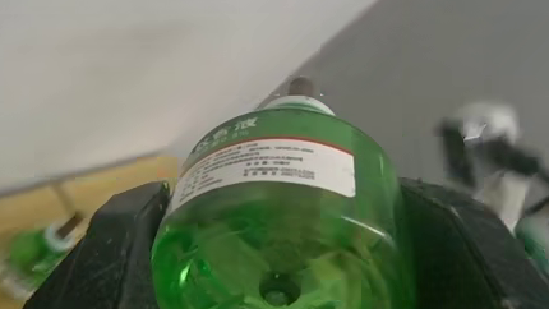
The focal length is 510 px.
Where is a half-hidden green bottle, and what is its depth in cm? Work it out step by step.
Position in the image: (282, 258)
Endpoints: (151, 254), (401, 211)
Apparent span = √((401 − 151)² + (254 − 211)²) = 254 px
Actual span ≈ 4.1 cm
Depth = focal length × actual span / apparent span = 510 × 4.1 / 254 = 8.2 cm
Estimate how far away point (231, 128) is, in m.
0.09
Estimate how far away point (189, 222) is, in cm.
7.8
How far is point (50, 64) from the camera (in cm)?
28.9
